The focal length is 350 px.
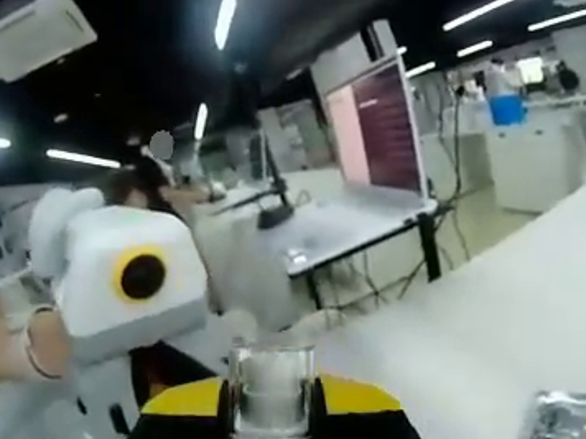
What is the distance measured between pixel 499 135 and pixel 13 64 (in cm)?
395.1

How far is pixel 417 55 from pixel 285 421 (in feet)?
18.26

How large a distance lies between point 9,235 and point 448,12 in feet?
23.87

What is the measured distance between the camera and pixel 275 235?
66.7 centimetres

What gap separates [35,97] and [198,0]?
216.9 cm

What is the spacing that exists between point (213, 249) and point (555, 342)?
65.59 inches

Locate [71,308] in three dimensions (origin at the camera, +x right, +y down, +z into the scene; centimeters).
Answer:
(-9.4, 3.8, 12.4)

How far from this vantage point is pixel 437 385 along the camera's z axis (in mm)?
327

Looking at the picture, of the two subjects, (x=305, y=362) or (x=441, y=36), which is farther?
(x=441, y=36)

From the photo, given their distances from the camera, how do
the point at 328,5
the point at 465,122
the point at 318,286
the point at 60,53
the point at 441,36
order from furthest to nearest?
the point at 441,36 > the point at 465,122 > the point at 60,53 > the point at 318,286 > the point at 328,5

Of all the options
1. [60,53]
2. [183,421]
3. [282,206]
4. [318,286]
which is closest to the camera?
[183,421]

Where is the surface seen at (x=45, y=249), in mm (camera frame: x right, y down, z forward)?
(-113, 13, 131)

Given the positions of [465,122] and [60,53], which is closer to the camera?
[60,53]

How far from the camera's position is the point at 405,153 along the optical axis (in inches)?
21.02

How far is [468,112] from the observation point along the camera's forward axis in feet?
9.26

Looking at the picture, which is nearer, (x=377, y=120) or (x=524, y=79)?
(x=377, y=120)

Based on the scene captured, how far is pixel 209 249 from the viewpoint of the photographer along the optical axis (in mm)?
1807

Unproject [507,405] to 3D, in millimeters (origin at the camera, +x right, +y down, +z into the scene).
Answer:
(211, 177, 256)

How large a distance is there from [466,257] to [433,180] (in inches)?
60.43

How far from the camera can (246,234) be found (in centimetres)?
170.5

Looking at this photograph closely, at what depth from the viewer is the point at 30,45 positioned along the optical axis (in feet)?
5.95

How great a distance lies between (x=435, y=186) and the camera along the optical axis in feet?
11.40

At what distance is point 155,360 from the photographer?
6.36 inches
